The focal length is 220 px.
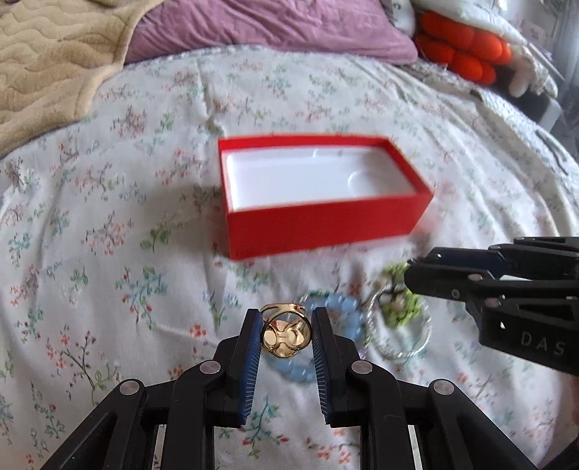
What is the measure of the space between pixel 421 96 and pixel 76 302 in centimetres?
61.7

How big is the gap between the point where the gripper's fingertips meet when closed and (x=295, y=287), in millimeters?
73

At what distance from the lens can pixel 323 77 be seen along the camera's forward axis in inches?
15.53

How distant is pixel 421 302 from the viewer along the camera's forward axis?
208mm

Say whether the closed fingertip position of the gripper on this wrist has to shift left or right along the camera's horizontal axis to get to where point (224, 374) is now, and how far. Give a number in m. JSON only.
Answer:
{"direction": "left", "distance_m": 0.020}

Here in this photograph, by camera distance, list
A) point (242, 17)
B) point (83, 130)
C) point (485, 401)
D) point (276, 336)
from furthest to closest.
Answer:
point (242, 17)
point (83, 130)
point (485, 401)
point (276, 336)

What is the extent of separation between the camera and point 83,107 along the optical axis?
278 mm

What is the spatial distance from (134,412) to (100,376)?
0.433ft

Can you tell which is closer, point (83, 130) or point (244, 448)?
point (244, 448)

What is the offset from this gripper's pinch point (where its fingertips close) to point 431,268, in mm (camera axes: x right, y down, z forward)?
(80, -21, 4)

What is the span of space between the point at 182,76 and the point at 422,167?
0.387m

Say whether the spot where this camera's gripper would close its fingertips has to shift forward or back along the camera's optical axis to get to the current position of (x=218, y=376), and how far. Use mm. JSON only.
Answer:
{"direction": "back", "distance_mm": 59}

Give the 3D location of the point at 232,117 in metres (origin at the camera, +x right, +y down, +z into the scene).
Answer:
(-0.076, -0.168, 0.321)

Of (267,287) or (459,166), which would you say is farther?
(459,166)

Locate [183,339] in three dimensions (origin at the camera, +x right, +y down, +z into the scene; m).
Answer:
(-0.073, 0.066, 0.163)

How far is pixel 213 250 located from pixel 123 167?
0.166 meters

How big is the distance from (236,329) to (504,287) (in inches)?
6.41

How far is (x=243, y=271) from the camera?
0.677 ft

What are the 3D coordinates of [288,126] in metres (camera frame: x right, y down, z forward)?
(-0.002, -0.156, 0.332)

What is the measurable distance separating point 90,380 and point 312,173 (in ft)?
0.827

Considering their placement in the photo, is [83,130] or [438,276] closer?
[438,276]

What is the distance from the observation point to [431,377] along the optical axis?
16.6cm

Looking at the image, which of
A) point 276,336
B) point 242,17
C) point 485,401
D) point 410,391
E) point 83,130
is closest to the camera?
point 410,391

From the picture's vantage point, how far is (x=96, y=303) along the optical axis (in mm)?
168

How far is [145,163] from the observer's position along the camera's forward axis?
0.259 m

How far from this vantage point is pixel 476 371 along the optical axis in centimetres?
16.7

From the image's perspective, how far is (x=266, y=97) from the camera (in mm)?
349
